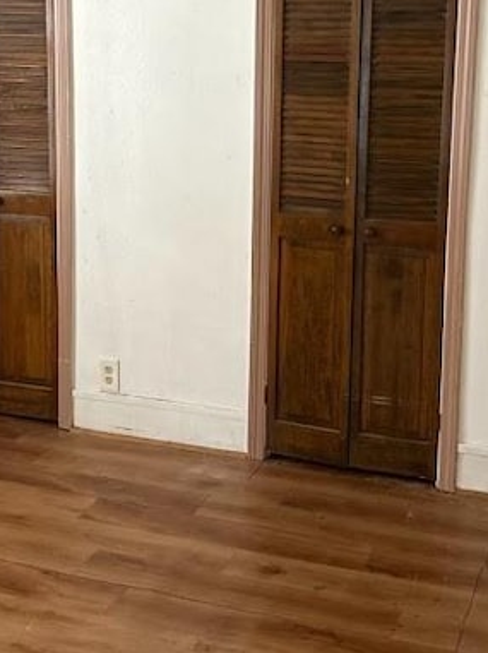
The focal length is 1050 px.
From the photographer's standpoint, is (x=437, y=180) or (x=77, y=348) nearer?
(x=437, y=180)

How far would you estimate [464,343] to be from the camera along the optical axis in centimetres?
340

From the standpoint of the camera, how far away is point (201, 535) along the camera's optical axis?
3235 mm

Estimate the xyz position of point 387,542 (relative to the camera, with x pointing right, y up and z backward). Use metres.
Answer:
(0.43, -0.63, -3.20)

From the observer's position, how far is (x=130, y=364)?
3850mm

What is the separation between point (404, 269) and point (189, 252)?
76cm

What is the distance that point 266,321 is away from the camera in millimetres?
3617

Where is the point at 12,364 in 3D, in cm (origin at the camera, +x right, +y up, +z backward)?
(-88, -14, -404)

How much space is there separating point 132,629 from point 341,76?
1754mm

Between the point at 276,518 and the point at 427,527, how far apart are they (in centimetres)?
46

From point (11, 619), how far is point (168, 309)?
1.28 meters

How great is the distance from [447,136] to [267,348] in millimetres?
959

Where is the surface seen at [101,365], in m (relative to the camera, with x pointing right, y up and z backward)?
(-0.52, -0.14, -3.89)

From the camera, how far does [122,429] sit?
392cm

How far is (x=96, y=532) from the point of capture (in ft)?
10.7

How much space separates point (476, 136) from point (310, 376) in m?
1.00

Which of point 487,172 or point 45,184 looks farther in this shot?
point 45,184

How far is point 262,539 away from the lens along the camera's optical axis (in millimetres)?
3220

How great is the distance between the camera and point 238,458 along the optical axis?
148 inches

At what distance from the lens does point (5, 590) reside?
2.94 m
